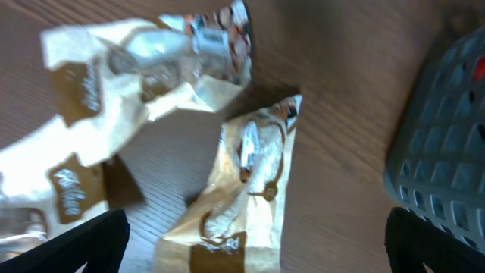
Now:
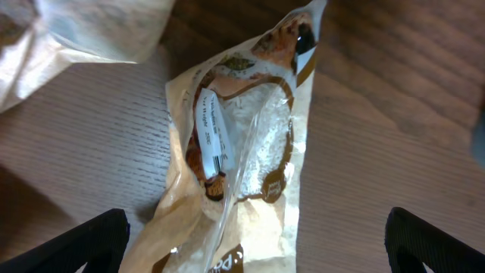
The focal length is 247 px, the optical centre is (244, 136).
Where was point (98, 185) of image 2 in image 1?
[167, 177]
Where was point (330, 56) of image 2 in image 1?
[304, 123]
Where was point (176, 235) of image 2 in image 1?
[216, 203]
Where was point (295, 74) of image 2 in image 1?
[286, 127]
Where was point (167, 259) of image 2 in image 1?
[210, 214]
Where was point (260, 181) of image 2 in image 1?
[263, 185]
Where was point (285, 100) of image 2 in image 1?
[280, 138]
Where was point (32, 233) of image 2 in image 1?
[116, 204]
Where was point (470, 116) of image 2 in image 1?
[380, 165]
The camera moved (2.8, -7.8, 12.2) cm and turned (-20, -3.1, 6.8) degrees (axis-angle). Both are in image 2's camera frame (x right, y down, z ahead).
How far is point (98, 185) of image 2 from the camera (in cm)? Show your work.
In image 1: (167, 177)
Lens distortion: small
Without the rotation = (167, 177) rotated by (20, 3.1, -6.8) degrees = (182, 98)
Parallax in y = 98 - 185 = -87 px
Pixels from centre = 98 - 136 = -38 px
Depth = (focal length · move down - pixels from centre · move ahead) / parallax = (247 · (-7.8) - (-38) · 12.2) / (-87) = (-1926.6 - (-463.6)) / (-87) = -1463 / (-87) = 16.8 cm
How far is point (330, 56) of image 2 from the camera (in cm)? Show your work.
In image 1: (304, 123)
Lens distortion: small
Without the rotation = (304, 123) rotated by (20, 3.1, -6.8) degrees = (317, 21)
Parallax in y = 21 - 56 = -35 px
Pixels from centre = 21 - 136 = -115 px
Depth = (focal length · move down - pixels from centre · move ahead) / parallax = (247 · (-7.8) - (-115) · 12.2) / (-35) = (-1926.6 - (-1403)) / (-35) = -523.6 / (-35) = 15.0 cm
